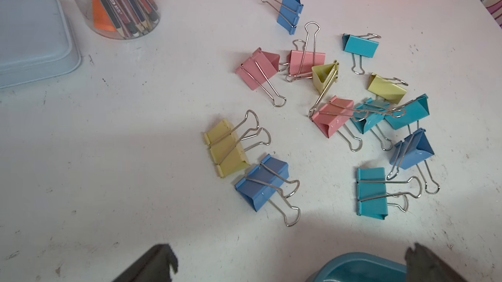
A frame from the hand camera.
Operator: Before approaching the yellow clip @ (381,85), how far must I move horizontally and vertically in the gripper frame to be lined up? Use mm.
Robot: Shift 139mm to the right and 39mm down.
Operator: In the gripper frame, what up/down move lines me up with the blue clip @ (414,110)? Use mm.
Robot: Shift 49mm down.
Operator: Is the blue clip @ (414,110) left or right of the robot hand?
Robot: For the blue clip @ (414,110), it's right.
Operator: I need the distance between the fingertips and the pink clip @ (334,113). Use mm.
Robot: 236mm away.
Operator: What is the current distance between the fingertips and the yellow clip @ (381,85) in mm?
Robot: I estimate 320mm.
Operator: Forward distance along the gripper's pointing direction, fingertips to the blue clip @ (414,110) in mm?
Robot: 229mm or so.
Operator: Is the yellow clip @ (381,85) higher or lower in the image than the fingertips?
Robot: The yellow clip @ (381,85) is higher in the image.
